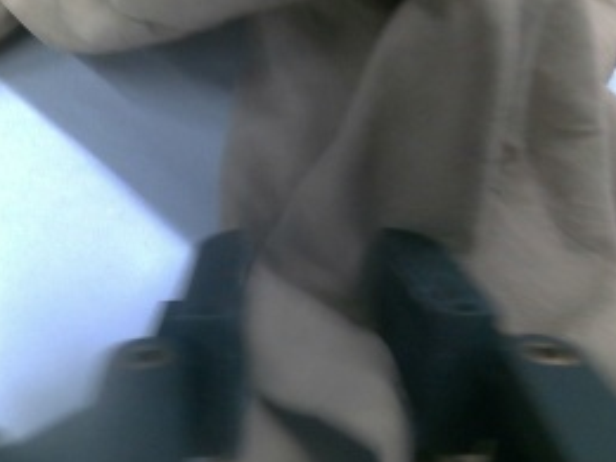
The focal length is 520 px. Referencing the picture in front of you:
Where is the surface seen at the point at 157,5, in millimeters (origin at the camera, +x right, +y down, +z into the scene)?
(-29, -43, 96)

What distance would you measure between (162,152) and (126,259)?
29 mm

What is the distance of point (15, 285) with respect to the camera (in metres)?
0.101

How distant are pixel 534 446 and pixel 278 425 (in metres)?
0.041

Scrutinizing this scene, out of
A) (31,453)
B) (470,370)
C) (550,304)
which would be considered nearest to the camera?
(31,453)

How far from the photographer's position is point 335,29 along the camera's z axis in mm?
98

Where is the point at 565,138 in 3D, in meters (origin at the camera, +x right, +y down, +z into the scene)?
(0.046, -0.017, 0.097)

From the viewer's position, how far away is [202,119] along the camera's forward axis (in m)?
0.124

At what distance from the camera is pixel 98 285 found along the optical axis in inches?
4.16

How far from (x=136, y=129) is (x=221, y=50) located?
29 mm

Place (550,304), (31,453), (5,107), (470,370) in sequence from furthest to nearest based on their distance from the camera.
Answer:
1. (5,107)
2. (550,304)
3. (470,370)
4. (31,453)

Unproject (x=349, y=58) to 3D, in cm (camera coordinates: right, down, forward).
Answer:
(0.8, -3.3, 9.8)

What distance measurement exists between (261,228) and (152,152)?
41 mm

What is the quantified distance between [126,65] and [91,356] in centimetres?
7.5

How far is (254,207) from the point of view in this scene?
0.100 metres

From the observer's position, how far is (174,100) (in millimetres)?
129

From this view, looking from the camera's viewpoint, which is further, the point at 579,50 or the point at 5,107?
the point at 5,107

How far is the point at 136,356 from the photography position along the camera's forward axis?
0.066 meters

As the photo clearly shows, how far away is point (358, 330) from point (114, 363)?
44 millimetres

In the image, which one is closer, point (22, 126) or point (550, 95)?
point (550, 95)

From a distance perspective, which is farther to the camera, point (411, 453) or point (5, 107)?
point (5, 107)

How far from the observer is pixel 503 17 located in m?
0.082

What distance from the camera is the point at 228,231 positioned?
9.8 cm
